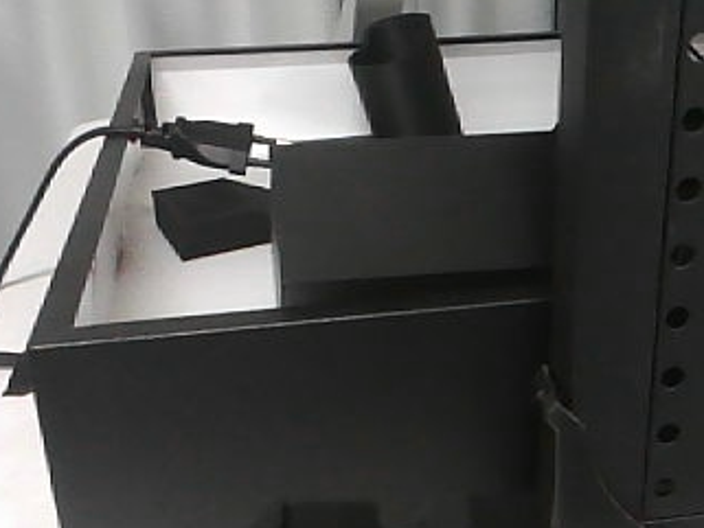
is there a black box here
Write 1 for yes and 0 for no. 1
